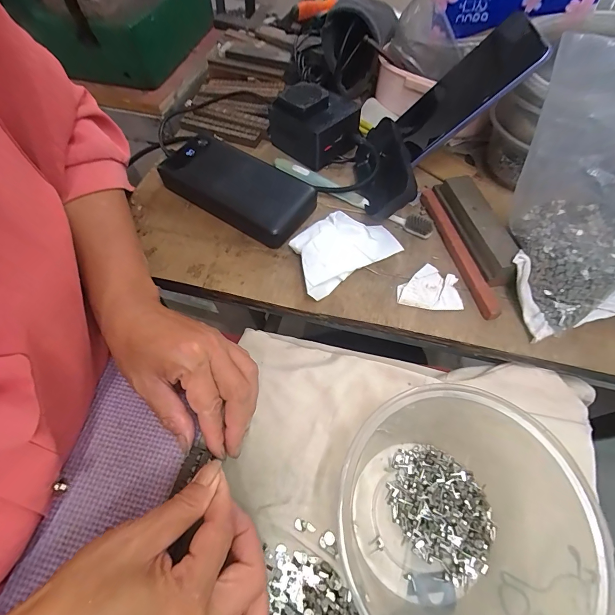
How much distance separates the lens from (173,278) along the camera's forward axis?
12.15 inches

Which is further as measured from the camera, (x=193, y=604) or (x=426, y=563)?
(x=426, y=563)

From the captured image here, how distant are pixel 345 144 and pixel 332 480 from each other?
12.93 inches

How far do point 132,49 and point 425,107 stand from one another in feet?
1.34

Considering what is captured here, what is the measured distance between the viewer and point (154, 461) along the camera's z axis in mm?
257

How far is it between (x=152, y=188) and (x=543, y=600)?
475 millimetres

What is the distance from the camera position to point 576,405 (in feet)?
0.93

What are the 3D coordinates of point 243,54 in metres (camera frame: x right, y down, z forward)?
(-0.086, -0.338, 0.456)

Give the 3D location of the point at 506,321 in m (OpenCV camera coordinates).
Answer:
(0.168, 0.012, 0.289)

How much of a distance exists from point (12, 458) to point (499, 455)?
0.32 m

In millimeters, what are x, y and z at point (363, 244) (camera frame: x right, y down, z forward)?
(51, -58, 314)

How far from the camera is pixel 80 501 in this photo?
0.24 m

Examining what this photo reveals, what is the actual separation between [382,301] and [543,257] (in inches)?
5.02

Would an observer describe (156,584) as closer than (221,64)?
Yes

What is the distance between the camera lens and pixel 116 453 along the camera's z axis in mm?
260

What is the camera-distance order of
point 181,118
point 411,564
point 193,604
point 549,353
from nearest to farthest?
point 193,604
point 411,564
point 549,353
point 181,118

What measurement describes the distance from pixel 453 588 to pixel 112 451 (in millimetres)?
259

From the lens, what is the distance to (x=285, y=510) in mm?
239

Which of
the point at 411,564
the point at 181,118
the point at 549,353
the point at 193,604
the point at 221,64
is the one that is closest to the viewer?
the point at 193,604

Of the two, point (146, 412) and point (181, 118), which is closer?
point (146, 412)

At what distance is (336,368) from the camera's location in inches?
11.28

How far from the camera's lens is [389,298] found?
11.83 inches

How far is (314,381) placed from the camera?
284 millimetres
